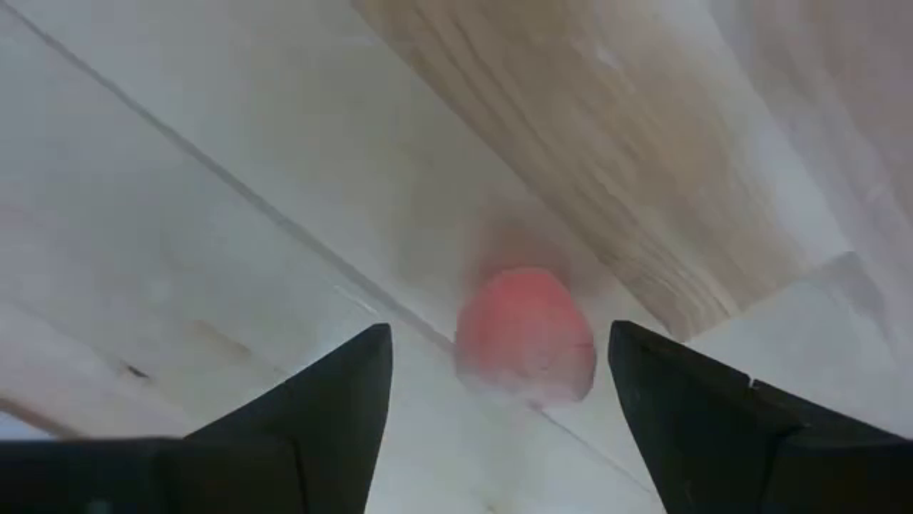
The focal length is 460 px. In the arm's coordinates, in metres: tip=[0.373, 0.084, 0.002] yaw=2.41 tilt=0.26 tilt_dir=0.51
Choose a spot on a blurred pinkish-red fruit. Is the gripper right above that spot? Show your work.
Blurred pinkish-red fruit: at (527, 336)
Where the gripper would land: (502, 337)
Gap right in the image ≈ 0.005 m
Gap up in the image ≈ 0.007 m
Image right, in the arm's axes = (cos(yaw), sin(yaw)) = (cos(2.41), sin(2.41)) = (-0.744, 0.668)
Image up, in the arm's axes = (-sin(yaw), cos(yaw)) = (-0.668, -0.744)
Move = gap right · image right + gap up · image up = 0.005 · (-0.744, 0.668) + 0.007 · (-0.668, -0.744) = (-0.008, -0.002) m
New position = tip + move = (0.373, 0.084) + (-0.008, -0.002) = (0.365, 0.082) m
Distance to move = √((-0.008)² + (-0.002)²) = 0.008 m
Lined up (within 0.02 m)? 0.008 < 0.02, so yes
